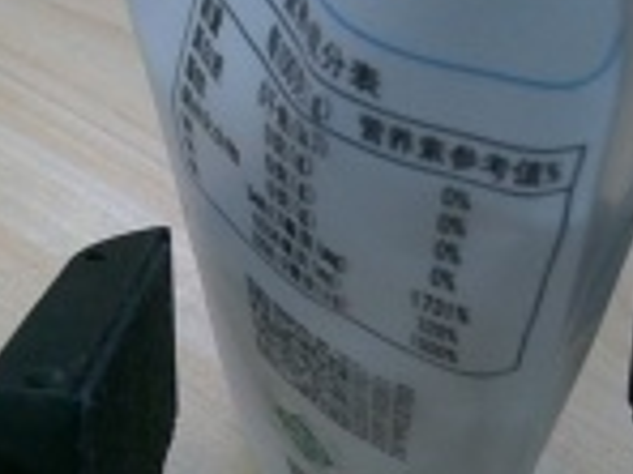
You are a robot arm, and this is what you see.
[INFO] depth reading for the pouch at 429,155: 0.061 metres
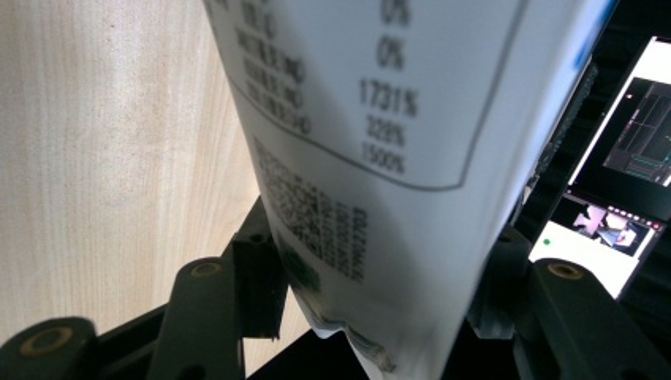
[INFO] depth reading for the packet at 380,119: 0.044 metres
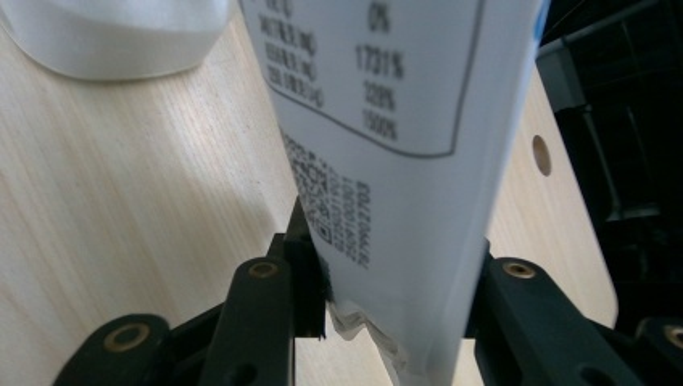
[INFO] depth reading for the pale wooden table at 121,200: 0.133 metres
